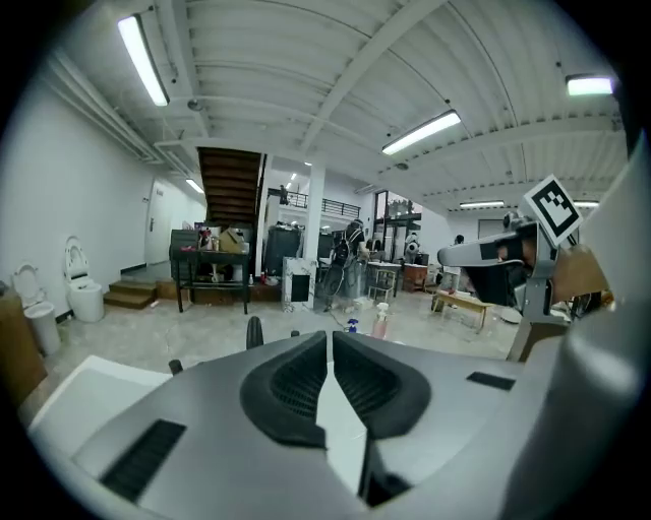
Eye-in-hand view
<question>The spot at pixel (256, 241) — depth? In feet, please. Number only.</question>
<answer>8.3</answer>
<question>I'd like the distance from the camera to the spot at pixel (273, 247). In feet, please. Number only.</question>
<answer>8.7</answer>
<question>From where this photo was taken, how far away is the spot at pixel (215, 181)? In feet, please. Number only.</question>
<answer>8.7</answer>
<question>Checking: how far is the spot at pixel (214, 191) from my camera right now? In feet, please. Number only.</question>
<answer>9.3</answer>
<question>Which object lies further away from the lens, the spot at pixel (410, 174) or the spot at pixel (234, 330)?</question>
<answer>spot at pixel (410, 174)</answer>
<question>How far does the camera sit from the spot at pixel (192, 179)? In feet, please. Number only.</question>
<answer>9.7</answer>
